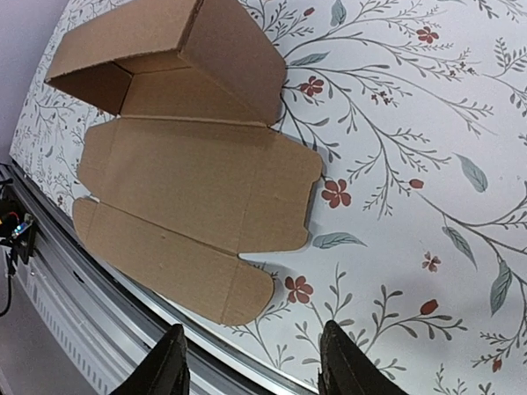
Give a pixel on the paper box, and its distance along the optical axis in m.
(186, 175), 0.23 m

